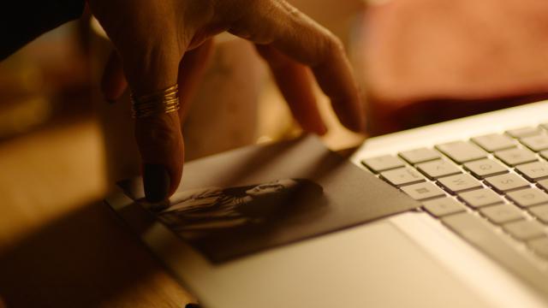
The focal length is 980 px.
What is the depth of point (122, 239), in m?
0.410
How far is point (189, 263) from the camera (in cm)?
32.6
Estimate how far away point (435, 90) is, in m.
0.474
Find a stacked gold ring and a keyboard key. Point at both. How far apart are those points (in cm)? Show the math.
Stacked gold ring: at (155, 103), depth ~ 35.8 cm
Keyboard key: at (461, 151), depth ~ 38.6 cm
Offset in the image plane ~ 11.9 cm
Depth offset = 38.6 - 35.8 = 2.8 cm
Total distance = sqrt(offset in the image plane**2 + depth offset**2) = sqrt(11.9**2 + 2.8**2) = 12.2 cm
